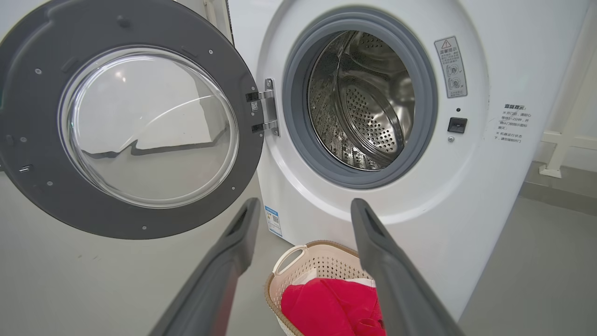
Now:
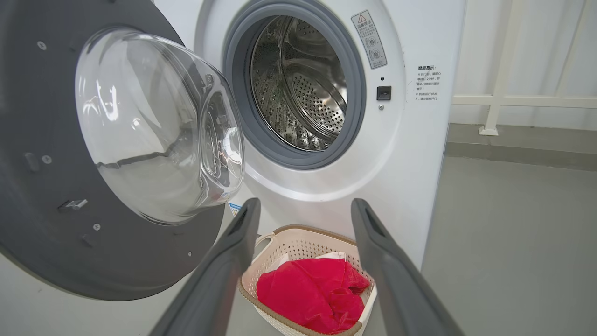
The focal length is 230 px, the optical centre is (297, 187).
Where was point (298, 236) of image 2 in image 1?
[330, 253]
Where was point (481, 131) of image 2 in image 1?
[542, 171]
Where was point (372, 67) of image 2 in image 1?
[449, 96]
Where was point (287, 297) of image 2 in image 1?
[311, 316]
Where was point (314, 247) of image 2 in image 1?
[344, 268]
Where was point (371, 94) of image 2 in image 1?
[442, 123]
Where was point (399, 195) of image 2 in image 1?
[453, 235]
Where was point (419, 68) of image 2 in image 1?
[505, 106]
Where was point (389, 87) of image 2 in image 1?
[464, 120]
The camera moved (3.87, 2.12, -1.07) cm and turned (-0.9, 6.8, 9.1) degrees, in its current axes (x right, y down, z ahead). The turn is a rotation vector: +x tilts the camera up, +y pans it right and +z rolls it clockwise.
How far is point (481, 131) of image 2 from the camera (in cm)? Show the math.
Match in image 1: (542, 171)
Lens distortion: too large to triangulate
Estimated depth ≈ 107.5 cm
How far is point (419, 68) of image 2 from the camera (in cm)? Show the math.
Match in image 1: (505, 106)
Lens distortion: too large to triangulate
Estimated depth ≈ 31.6 cm
